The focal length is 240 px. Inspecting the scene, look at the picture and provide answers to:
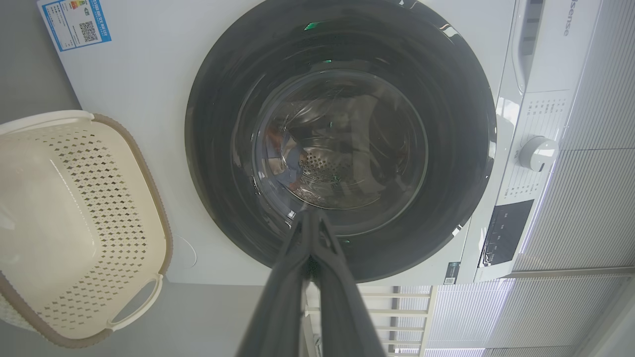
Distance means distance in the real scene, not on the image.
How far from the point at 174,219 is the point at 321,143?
34.6 cm

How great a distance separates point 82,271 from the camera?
0.39 m

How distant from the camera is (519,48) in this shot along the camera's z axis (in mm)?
306

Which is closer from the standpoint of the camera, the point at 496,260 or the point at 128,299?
the point at 128,299

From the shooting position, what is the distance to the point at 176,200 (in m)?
0.47

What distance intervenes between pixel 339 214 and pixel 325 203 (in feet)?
0.12

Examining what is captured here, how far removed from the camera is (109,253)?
42.9 cm

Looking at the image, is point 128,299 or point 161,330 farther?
point 161,330

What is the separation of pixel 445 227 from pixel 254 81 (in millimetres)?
375

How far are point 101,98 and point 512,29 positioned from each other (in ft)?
2.09

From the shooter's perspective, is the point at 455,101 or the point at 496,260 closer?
the point at 455,101

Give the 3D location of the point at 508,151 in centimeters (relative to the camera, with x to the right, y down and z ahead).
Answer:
(30.0, -3.2, 37.0)

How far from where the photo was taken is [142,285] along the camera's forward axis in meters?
0.39

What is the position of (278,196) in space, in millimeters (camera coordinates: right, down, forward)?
(-76, 46, 458)

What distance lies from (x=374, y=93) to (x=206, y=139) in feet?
0.88

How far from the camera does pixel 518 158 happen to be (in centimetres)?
37.4

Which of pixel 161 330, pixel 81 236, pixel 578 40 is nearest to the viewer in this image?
pixel 578 40

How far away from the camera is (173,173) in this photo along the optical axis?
446mm

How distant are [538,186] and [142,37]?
0.68m

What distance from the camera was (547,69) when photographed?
31.8 cm

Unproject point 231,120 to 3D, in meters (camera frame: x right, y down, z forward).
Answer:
(-0.131, -0.078, 0.362)

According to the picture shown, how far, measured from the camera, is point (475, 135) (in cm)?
33.2

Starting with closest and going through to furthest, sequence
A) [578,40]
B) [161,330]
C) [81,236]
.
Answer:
[578,40]
[81,236]
[161,330]
